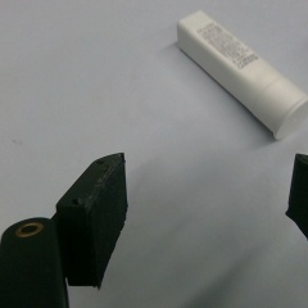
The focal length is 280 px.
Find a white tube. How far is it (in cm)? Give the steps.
Pixel: (247, 72)
Edges: (225, 88), (256, 54)
Span in the image = √((256 − 225)² + (88 − 54)²) = 46 px
Real span ≈ 2.4 cm
Distance from the camera = focal length × real span / span in the image = 280 × 2.4 / 46 = 14.6 cm
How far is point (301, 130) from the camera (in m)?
0.15
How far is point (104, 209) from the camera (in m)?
0.08
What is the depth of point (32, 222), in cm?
6.5
